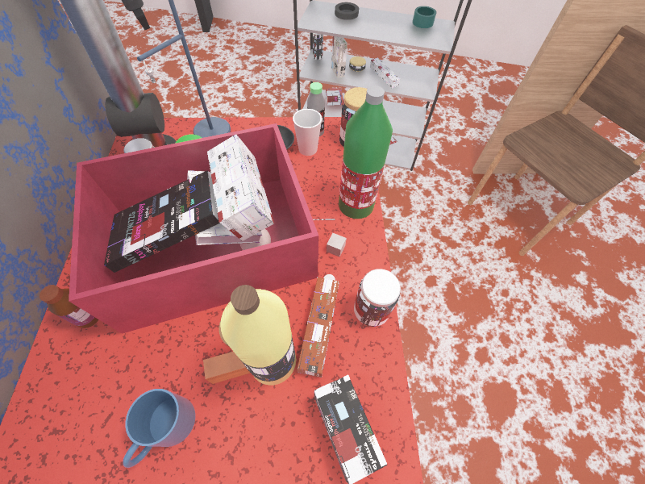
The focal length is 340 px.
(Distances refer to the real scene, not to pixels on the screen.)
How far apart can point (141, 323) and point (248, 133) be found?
43.5 centimetres

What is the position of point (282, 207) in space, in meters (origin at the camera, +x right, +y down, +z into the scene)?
(-0.097, -0.083, 0.832)

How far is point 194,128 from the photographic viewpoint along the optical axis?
95.3 centimetres

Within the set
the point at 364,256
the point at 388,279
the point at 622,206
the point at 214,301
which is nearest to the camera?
the point at 388,279

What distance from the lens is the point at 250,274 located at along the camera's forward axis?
63.4cm

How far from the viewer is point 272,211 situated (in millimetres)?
825

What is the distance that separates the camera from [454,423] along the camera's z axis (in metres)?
1.363

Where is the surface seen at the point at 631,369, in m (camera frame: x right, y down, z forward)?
(1.338, 0.553, 1.486)

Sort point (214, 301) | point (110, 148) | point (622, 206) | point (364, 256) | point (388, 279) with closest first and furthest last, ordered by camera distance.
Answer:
point (388, 279) → point (214, 301) → point (364, 256) → point (110, 148) → point (622, 206)

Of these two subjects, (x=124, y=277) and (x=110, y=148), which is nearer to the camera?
(x=124, y=277)

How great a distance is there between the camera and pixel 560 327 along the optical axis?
157.9cm

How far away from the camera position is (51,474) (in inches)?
21.64

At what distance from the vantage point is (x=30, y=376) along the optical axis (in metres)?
0.625

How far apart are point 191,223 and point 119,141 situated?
0.517 m

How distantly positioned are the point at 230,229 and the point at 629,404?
177.7 cm

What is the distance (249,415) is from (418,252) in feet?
4.421

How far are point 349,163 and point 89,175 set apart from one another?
52.1 cm

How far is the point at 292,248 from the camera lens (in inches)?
23.77

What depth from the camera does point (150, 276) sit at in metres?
0.548

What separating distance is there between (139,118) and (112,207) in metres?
0.205

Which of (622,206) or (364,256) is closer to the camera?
(364,256)

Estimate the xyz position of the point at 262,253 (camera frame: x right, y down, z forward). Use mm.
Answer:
(-102, 20, 586)

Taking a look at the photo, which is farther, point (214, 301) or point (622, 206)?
point (622, 206)
